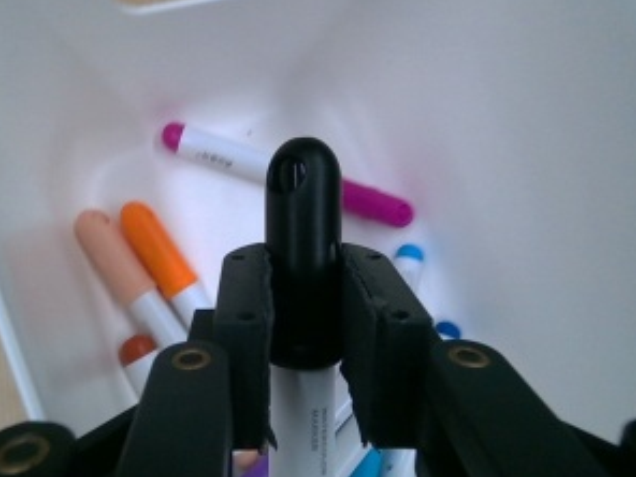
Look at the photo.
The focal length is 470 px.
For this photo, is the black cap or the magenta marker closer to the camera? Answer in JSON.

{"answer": "black cap"}

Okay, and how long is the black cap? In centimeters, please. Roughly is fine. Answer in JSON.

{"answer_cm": 5}

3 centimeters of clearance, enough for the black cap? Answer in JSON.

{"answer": true}

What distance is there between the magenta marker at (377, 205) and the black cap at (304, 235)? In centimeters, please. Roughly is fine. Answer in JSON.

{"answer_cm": 16}

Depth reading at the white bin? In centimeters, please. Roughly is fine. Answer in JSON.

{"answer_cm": 17}

